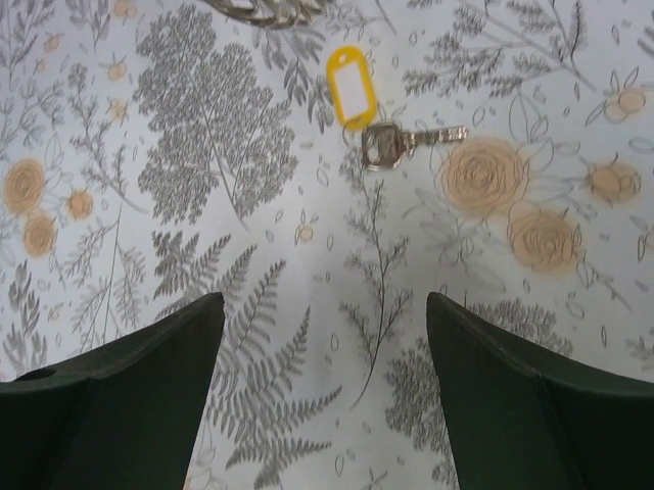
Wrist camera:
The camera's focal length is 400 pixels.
Q: Which object lies further away from the lens, the spot at x=285, y=362 or the spot at x=198, y=383?
A: Farther: the spot at x=285, y=362
Q: What's the distance to the spot at x=110, y=60 from the camera position? Roughly is fine.
A: Approximately 27 cm.
Q: Need depth of the spot at x=147, y=210 from the camera. Roughly is fine.
A: Maybe 25 cm.
Q: the depth at the spot at x=383, y=82? Roughly is fine.
A: It's roughly 21 cm from the lens.
Q: Report the depth value at the spot at x=421, y=460. Roughly is fine.
A: 19 cm.
Q: the depth at the spot at x=538, y=187? Roughly is fine.
A: Its depth is about 19 cm.
Q: Measure how far the spot at x=538, y=187 and the spot at x=285, y=362 are from each other. Roughly is fine.
A: I'd say 15 cm.
